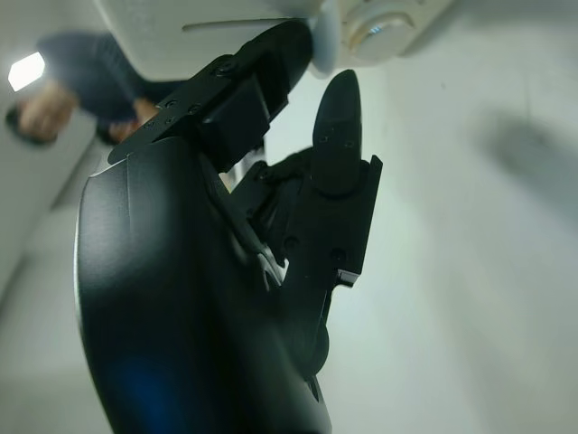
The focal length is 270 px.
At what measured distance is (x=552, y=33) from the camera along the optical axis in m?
0.085

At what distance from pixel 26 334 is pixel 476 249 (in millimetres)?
2744

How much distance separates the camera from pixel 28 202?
254.3cm

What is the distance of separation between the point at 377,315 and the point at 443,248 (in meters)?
0.114

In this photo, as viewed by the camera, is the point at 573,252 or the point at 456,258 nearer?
the point at 573,252

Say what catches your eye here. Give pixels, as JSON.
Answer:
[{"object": "white lever", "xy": [375, 27]}]

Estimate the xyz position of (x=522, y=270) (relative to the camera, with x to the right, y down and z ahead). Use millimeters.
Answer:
(104, 26, 114)

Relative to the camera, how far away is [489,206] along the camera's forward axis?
0.121 metres

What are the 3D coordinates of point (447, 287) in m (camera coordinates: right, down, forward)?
(0.096, 0.045, 0.155)

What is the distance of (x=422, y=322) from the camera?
0.184m

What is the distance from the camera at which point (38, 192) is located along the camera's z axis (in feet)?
8.658

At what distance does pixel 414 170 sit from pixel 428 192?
0.58 inches

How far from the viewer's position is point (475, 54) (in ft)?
0.366

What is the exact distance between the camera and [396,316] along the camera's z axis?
0.698ft

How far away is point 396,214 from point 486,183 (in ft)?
0.213

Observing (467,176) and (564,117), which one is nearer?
(564,117)

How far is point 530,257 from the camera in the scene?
0.110 m
